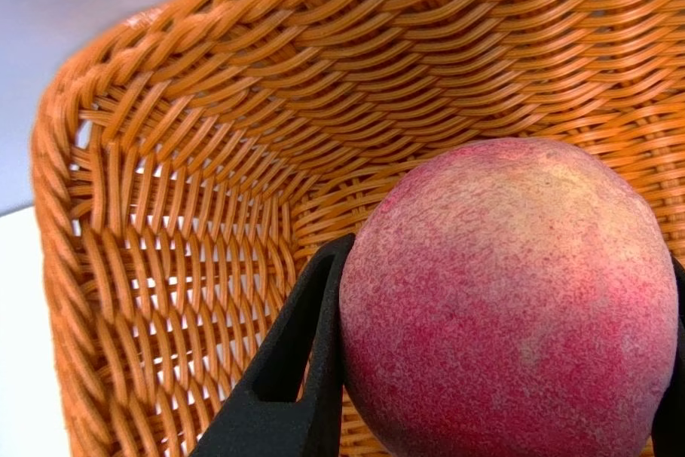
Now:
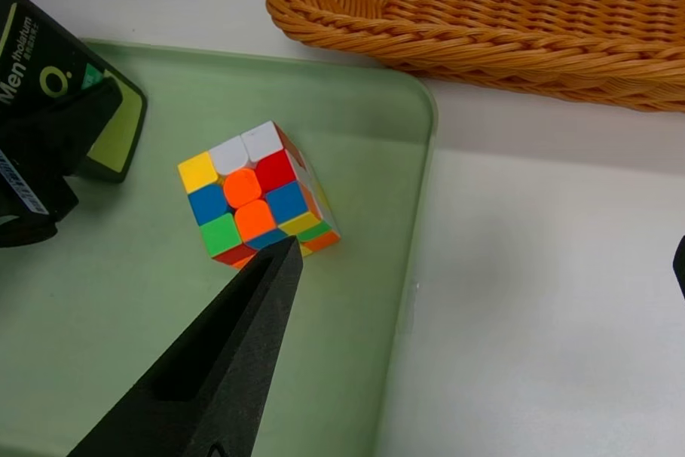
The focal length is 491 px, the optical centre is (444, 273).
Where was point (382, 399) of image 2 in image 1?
out of view
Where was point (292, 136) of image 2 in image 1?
out of view
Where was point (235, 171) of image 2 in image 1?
out of view
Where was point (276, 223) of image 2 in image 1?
out of view
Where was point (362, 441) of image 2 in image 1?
out of view
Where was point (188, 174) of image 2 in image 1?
out of view
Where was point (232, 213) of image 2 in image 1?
out of view
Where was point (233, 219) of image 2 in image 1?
out of view
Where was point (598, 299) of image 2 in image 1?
out of view
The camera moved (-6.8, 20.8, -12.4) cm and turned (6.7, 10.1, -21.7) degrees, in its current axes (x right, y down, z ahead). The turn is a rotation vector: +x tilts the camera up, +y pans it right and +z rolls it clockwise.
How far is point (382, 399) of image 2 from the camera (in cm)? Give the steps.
Same point in image 1: out of view, so can't triangulate
Depth by eye ≈ 27.6 cm
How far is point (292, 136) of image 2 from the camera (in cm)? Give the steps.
Same point in image 1: out of view, so can't triangulate
Depth by eye ≈ 31.1 cm
